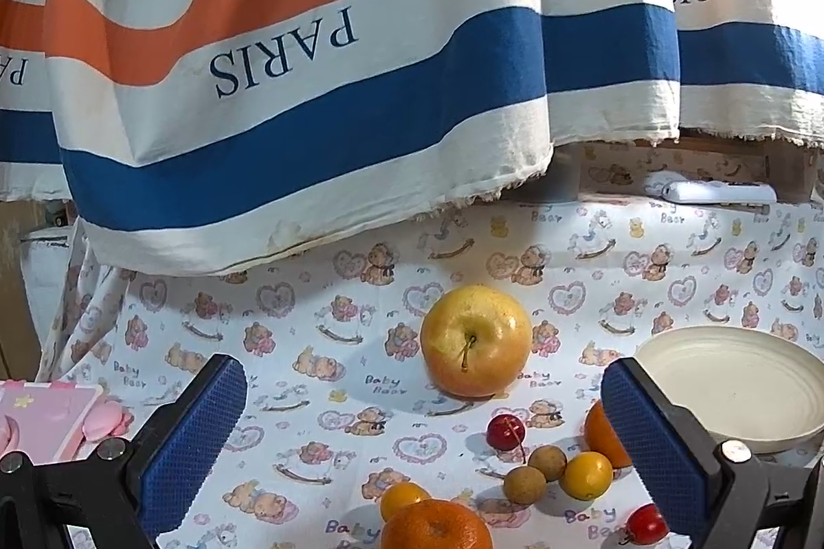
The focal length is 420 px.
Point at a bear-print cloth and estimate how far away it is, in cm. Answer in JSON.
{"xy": [344, 418], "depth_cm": 30.0}
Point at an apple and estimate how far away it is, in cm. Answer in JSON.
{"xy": [474, 337], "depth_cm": 31.2}
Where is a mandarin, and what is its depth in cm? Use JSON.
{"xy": [436, 545], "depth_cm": 14.2}
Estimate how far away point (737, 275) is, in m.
0.37
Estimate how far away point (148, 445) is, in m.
0.06
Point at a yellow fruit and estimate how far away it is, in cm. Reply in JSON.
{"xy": [588, 473], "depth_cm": 19.6}
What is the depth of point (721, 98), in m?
0.34
